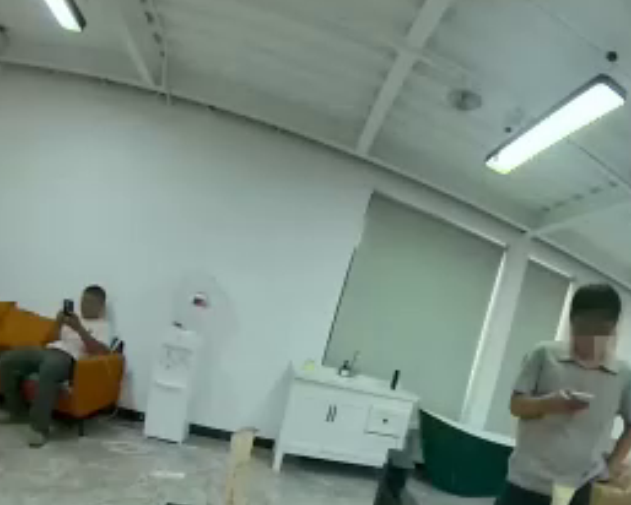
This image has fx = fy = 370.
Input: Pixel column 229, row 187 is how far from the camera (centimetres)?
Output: 351 centimetres
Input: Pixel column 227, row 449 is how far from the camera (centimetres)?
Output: 286 centimetres
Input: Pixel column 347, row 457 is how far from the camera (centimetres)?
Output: 266 centimetres
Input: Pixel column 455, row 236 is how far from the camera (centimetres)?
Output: 367 centimetres
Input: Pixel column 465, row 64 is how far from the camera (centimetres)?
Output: 219 centimetres
